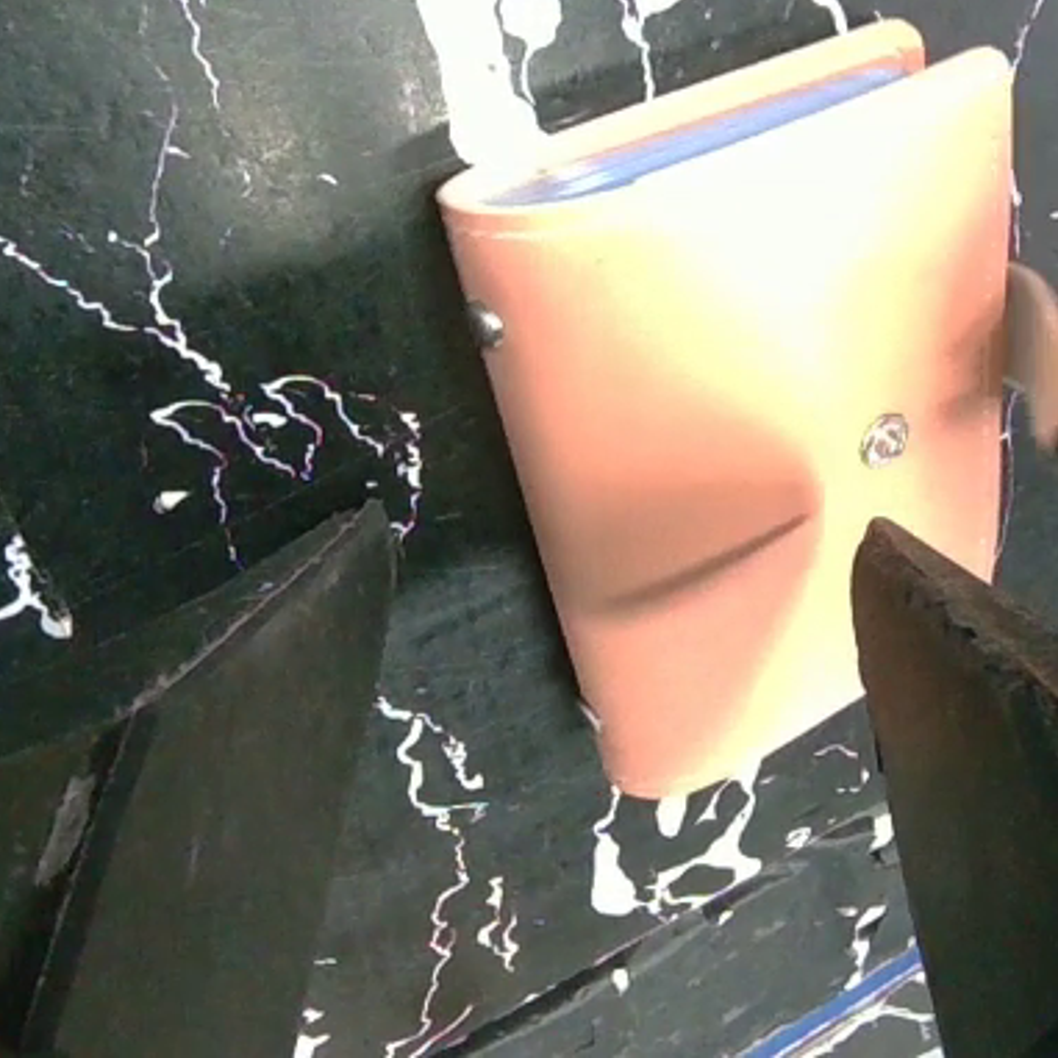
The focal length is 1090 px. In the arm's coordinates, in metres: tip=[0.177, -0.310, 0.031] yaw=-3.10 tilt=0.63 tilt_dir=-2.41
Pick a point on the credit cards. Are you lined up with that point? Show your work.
Credit cards: pixel (690, 137)
Spot straight below the gripper: (613, 537)
Gap right in the picture ≈ 0.015 m
Gap up in the picture ≈ 0.051 m
Picture right, in the arm's axes = (cos(yaw), sin(yaw)) = (cos(-3.10), sin(-3.10)) = (-0.999, -0.042)
Picture up, in the arm's axes = (-sin(yaw), cos(yaw)) = (0.042, -0.999)
Move = gap right · picture right + gap up · picture up = 0.015 · (-0.999, -0.042) + 0.051 · (0.042, -0.999) = (-0.013, -0.052) m
New position = tip + move = (0.177, -0.310) + (-0.013, -0.052) = (0.164, -0.362) m
Length of the move = √((-0.013)² + (-0.052)²) = 0.054 m
Lined up (within 0.02 m)? 0.054 ≥ 0.02, so no
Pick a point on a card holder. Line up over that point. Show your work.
Card holder: pixel (731, 406)
Spot straight below the gripper: (613, 537)
Gap right in the picture ≈ 0.015 m
Gap up in the picture ≈ 0.019 m
Picture right, in the arm's axes = (cos(yaw), sin(yaw)) = (cos(-3.10), sin(-3.10)) = (-0.999, -0.042)
Picture up, in the arm's axes = (-sin(yaw), cos(yaw)) = (0.042, -0.999)
Move = gap right · picture right + gap up · picture up = 0.015 · (-0.999, -0.042) + 0.019 · (0.042, -0.999) = (-0.014, -0.020) m
New position = tip + move = (0.177, -0.310) + (-0.014, -0.020) = (0.163, -0.330) m
Length of the move = √((-0.014)² + (-0.020)²) = 0.024 m
Lined up before moving (within 0.02 m)? 0.024 ≥ 0.02, so no
